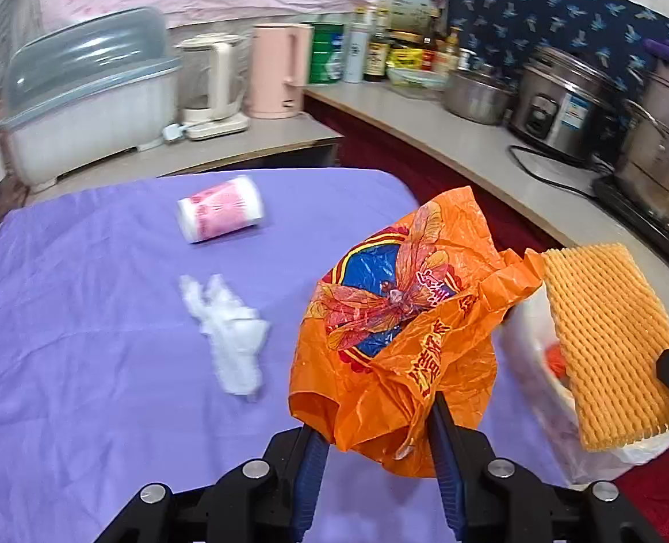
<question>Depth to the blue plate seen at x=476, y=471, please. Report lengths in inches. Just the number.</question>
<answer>Not in view.</answer>
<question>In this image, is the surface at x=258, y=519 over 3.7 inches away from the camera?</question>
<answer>No.</answer>
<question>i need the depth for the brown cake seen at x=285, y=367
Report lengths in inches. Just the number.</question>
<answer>Brown cake not found.</answer>
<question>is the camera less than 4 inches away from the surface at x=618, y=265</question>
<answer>No.</answer>
